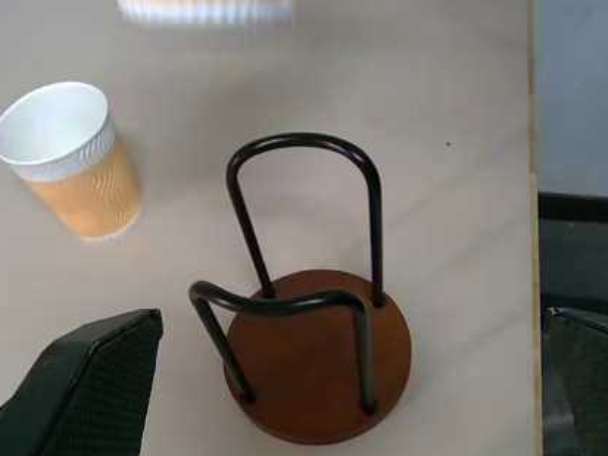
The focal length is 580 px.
Q1. Estimate depth: the cup at pixel x=58, y=139. Give it in mm.
A1. The camera is 367 mm from the cup at pixel x=58, y=139.

Q2. Measure the cup at pixel x=58, y=139 for me, longest side. Give it in mm.
A2. 100 mm, roughly.

Q3. I need the width of the cup at pixel x=58, y=139. Give it in mm.
A3. About 63 mm.

